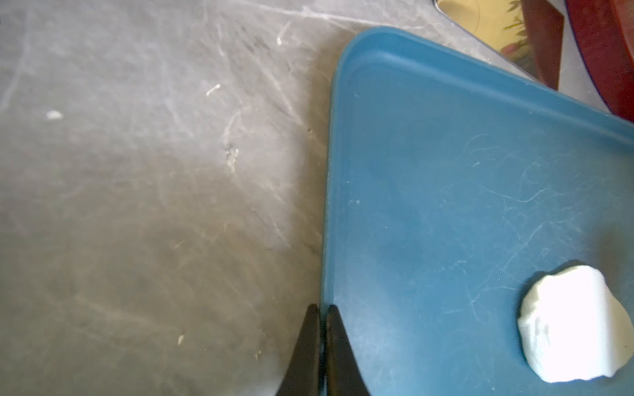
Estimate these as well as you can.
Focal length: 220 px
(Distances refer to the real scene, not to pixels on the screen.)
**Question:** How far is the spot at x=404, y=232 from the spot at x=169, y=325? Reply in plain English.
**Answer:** A straight line from the spot at x=404, y=232 to the spot at x=169, y=325 would be 0.115 meters long.

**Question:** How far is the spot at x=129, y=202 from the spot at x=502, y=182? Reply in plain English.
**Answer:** A straight line from the spot at x=129, y=202 to the spot at x=502, y=182 would be 0.208 meters long.

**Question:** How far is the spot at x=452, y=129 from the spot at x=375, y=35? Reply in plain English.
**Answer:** A straight line from the spot at x=452, y=129 to the spot at x=375, y=35 would be 0.072 meters long.

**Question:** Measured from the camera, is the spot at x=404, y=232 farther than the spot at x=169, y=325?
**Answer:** Yes.

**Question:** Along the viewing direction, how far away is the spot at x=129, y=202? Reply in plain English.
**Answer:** Looking through the camera, the spot at x=129, y=202 is about 0.086 meters away.

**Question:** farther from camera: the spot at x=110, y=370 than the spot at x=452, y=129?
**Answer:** No.

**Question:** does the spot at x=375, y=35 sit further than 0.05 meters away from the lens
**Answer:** Yes.

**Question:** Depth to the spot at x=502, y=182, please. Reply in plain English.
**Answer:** The range from the camera to the spot at x=502, y=182 is 0.149 meters.

